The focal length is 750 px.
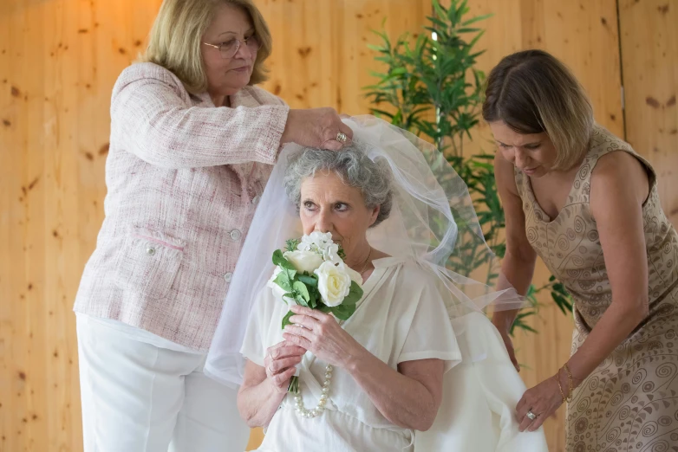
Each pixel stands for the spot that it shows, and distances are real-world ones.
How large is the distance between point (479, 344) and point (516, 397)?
6.6 inches

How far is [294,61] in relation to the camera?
4480 mm

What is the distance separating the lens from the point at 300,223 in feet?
7.14

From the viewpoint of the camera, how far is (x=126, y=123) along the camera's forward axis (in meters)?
2.13

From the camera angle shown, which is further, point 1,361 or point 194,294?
point 1,361

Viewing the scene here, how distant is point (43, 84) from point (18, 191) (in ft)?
2.00

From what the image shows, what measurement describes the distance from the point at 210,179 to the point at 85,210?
2.20 metres

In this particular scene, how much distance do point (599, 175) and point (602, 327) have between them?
403 millimetres

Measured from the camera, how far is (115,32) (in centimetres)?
421

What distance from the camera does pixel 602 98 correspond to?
423cm

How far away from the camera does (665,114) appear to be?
3834mm

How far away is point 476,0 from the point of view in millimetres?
4406

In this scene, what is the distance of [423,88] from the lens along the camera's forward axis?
393cm

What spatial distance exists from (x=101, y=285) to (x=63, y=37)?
2.51 m

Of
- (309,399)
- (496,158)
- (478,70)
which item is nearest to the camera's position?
(309,399)

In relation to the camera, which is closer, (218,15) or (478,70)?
(218,15)

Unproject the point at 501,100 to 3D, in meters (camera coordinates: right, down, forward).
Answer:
(0.44, -0.34, 2.01)

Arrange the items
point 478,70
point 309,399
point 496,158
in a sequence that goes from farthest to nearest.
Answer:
point 478,70 > point 496,158 > point 309,399

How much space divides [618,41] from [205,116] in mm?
3037

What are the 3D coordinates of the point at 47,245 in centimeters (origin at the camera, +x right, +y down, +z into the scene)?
(-161, 11, 412)

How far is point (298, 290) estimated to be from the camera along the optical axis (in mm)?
1755

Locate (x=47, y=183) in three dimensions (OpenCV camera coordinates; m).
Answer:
(-1.61, -0.24, 4.14)

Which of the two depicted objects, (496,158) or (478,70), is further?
(478,70)
